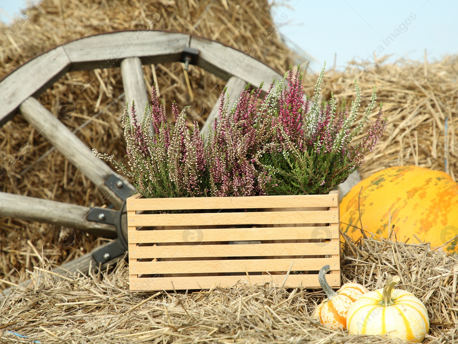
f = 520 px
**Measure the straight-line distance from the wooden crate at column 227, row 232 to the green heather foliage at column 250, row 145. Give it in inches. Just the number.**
6

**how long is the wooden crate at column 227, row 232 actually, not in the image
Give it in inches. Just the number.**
13

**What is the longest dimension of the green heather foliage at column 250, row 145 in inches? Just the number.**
20

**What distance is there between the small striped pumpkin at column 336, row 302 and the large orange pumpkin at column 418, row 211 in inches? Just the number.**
14

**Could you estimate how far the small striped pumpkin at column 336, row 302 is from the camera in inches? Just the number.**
31

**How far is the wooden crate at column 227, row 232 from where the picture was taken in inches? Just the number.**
34

